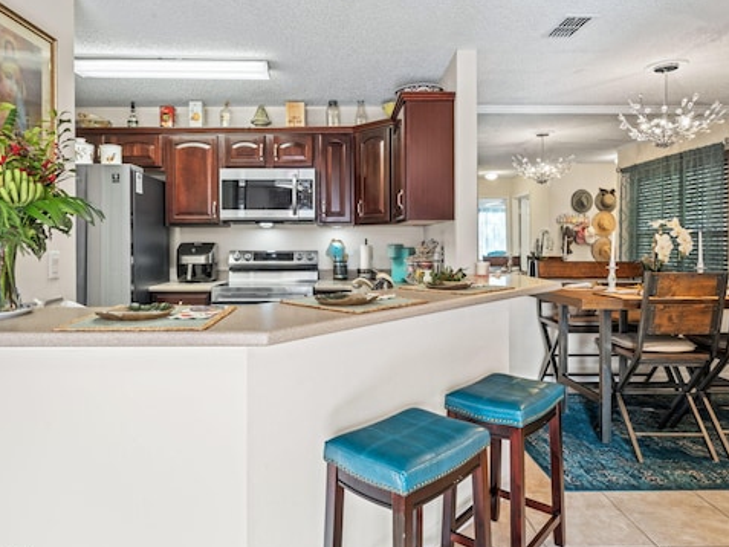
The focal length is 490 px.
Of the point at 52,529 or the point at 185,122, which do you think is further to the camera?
the point at 185,122

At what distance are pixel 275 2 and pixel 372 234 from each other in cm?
239

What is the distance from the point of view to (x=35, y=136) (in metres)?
1.45

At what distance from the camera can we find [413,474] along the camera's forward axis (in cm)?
127

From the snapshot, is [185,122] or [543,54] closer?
[543,54]

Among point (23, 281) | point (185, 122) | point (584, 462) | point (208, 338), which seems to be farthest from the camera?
point (185, 122)

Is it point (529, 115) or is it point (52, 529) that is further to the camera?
point (529, 115)

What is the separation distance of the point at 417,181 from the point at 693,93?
274cm

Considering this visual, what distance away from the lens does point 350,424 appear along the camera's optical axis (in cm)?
165

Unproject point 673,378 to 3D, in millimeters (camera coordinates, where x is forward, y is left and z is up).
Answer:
(3859, -2359, -797)

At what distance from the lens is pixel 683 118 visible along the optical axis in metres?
3.69

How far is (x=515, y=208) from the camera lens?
9.28 metres

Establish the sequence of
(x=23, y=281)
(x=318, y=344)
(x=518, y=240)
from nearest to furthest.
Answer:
(x=318, y=344) < (x=23, y=281) < (x=518, y=240)

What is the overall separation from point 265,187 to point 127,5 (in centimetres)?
176

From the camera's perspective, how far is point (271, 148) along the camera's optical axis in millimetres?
4140

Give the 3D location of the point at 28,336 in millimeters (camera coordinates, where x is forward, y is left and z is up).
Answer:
(1245, 860, -161)

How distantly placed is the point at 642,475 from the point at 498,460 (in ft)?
3.61

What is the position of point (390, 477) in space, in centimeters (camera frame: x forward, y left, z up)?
(127, -6, -52)

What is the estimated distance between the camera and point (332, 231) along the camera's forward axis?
15.2 feet

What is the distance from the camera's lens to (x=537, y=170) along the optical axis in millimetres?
6228

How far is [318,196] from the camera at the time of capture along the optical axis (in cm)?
420

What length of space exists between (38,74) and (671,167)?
5884 mm

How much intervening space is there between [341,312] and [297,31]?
208 cm
